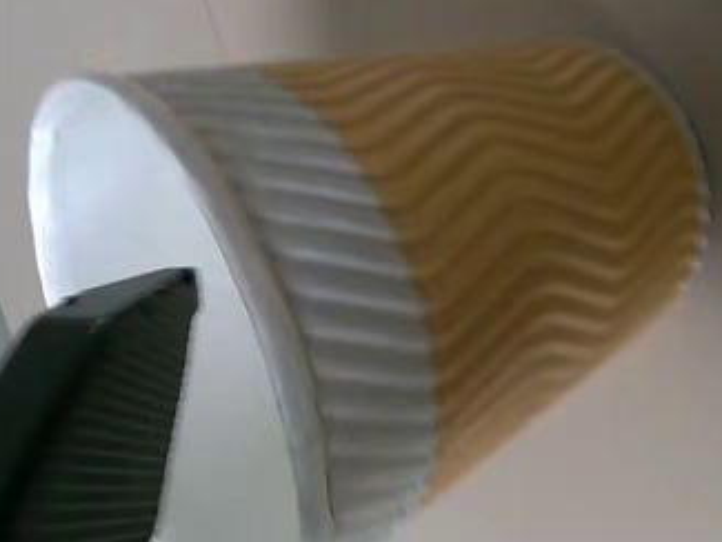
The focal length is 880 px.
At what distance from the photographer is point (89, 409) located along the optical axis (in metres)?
0.07

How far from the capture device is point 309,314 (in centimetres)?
9.1

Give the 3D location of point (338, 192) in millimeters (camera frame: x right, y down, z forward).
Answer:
(-2, -9, 98)

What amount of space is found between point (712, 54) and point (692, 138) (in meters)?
0.01

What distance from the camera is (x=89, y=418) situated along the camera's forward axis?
0.07m

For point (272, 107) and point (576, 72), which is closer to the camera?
point (272, 107)

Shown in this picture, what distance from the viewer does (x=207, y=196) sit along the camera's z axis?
0.09 m

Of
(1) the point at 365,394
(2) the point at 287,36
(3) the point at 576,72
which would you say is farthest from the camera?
(2) the point at 287,36

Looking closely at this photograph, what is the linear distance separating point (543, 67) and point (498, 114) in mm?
20

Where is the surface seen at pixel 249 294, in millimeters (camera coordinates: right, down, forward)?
(-11, 2, 88)

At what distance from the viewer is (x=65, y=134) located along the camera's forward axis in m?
0.12

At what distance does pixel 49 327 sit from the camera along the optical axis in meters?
0.08

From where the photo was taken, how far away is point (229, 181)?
0.09 metres

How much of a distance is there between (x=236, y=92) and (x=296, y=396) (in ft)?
0.13

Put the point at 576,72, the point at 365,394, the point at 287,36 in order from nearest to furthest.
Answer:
1. the point at 365,394
2. the point at 576,72
3. the point at 287,36

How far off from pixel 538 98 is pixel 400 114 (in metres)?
0.03

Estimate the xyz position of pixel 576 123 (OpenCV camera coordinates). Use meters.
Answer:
(0.031, -0.021, 0.124)

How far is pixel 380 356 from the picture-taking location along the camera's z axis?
9.7 centimetres

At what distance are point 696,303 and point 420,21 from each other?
0.08 meters

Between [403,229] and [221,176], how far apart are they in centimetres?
2.2

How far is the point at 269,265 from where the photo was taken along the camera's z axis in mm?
89

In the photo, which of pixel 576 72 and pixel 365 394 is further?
pixel 576 72
